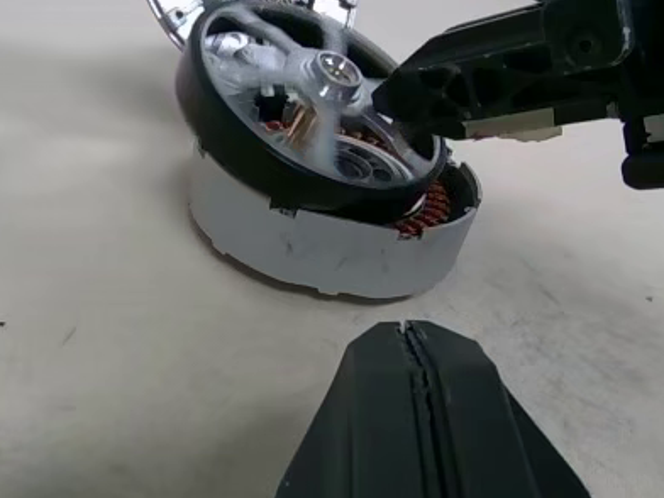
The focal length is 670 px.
[INFO] the spot at (282,146) minus the spot at (307,463) depth: 0.106 metres
[INFO] the spot at (61,146) minus the spot at (285,175) depth: 0.060 metres
[INFO] the spot at (615,348) minus the spot at (77,387) depth: 0.065 metres
[INFO] the spot at (22,107) depth from viewpoint: 0.249 metres
[INFO] measured distance the spot at (285,175) to the spot at (22,107): 0.131 metres
